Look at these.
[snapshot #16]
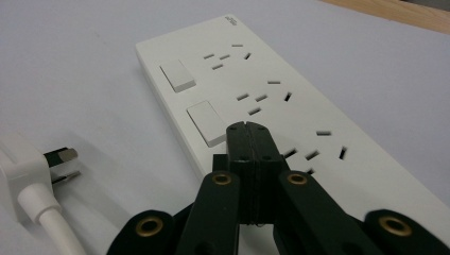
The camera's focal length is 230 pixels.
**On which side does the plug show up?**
left

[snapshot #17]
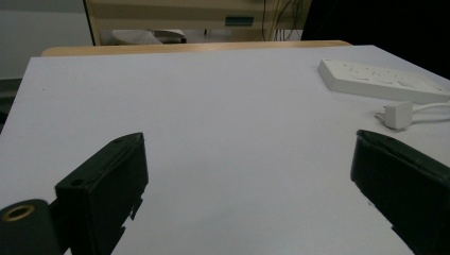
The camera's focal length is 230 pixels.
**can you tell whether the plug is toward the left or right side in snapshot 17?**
right

